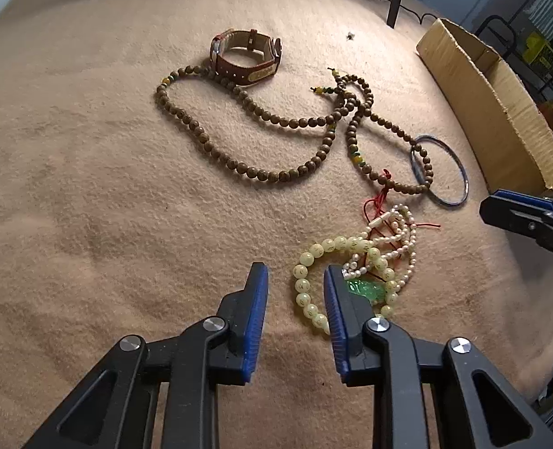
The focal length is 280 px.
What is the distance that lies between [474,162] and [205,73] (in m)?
0.268

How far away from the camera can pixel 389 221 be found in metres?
0.173

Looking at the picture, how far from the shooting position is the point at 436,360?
65 millimetres

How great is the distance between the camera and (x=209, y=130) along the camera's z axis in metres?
0.168

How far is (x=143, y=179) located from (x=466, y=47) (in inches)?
17.62

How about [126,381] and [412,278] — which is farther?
[412,278]

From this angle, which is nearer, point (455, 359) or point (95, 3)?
point (455, 359)

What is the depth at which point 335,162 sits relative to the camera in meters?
0.181

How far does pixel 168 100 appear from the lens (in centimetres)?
16.5

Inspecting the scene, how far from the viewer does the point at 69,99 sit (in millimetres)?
150

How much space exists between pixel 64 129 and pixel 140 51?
0.096 metres

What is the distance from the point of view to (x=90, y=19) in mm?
185

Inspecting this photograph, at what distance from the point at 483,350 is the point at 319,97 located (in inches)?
9.69

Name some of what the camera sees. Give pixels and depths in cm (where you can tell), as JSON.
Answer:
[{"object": "brown watch", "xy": [248, 54], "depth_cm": 20.7}, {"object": "tan blanket", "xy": [68, 188], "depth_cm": 13.2}, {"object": "small pearl strand", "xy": [405, 233]}, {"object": "green charm", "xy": [365, 289]}, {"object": "long brown bead necklace", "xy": [248, 161]}, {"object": "pale yellow bead bracelet", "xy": [315, 255]}]

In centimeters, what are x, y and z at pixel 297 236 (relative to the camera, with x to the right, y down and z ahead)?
(1.2, 0.7, 15.7)

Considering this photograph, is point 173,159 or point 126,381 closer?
point 126,381

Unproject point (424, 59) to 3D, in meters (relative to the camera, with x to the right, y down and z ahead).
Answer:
(0.193, -0.214, 0.277)

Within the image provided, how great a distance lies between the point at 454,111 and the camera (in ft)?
0.816
